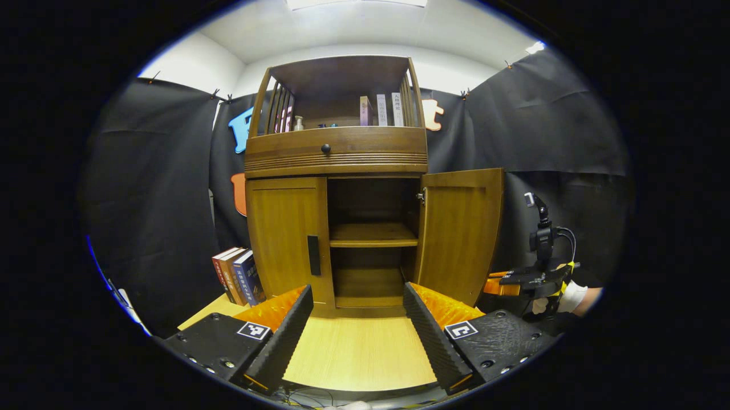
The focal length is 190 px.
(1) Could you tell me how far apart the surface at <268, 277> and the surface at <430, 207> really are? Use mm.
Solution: I'd say 557 mm.
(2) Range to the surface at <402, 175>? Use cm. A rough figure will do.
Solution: Approximately 45 cm.
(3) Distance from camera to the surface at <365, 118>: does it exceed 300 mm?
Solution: Yes
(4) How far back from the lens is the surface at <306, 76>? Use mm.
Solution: The camera is 534 mm from the surface at <306, 76>.
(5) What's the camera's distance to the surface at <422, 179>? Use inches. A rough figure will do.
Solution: 18 in.
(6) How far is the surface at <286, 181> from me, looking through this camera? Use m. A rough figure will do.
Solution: I'd estimate 0.46 m.
